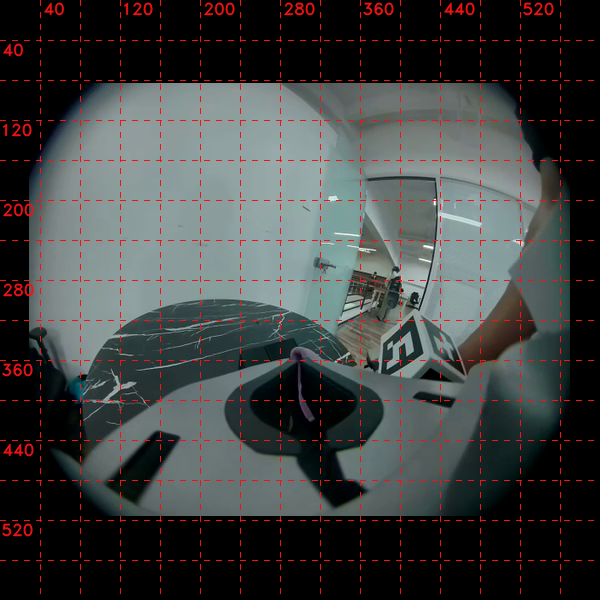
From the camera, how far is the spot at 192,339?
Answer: 12.1 inches
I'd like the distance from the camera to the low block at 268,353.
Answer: 8.6 inches
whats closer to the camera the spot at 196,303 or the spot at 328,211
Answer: the spot at 196,303
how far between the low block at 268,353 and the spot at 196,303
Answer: 21.2 inches
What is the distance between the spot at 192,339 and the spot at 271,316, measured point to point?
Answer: 13.1 inches
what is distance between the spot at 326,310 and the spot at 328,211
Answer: 42.0 inches
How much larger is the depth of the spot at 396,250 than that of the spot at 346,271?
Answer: 86.4 inches
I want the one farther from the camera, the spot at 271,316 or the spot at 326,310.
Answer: the spot at 326,310
